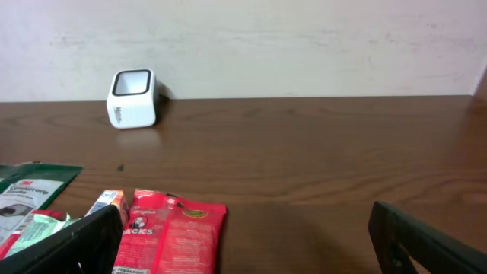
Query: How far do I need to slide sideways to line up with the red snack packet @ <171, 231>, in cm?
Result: left: 6.9 centimetres
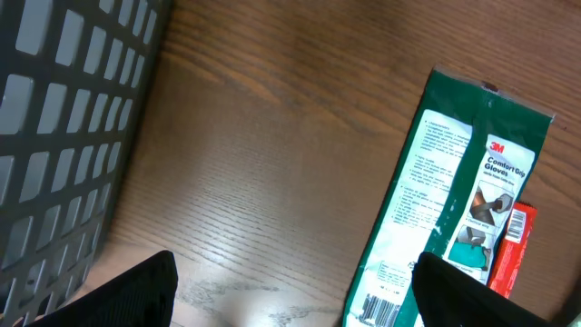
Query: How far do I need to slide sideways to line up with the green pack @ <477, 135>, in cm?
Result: right: 18.3 centimetres
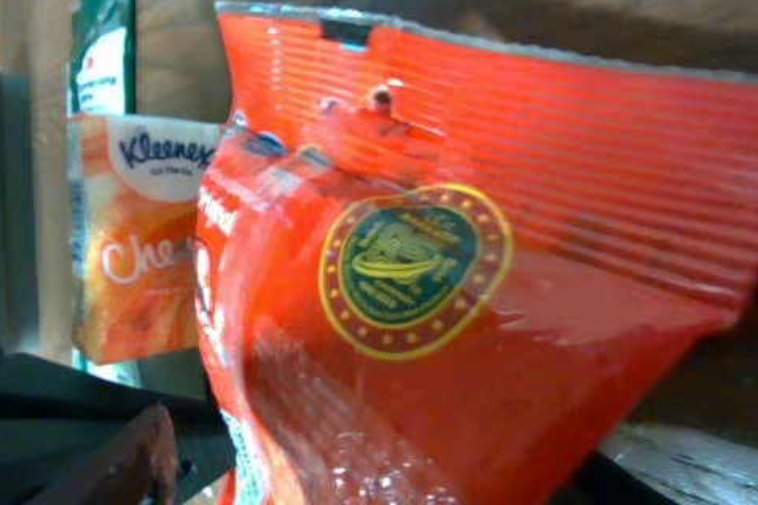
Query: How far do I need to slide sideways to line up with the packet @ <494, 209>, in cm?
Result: right: 2.7 centimetres
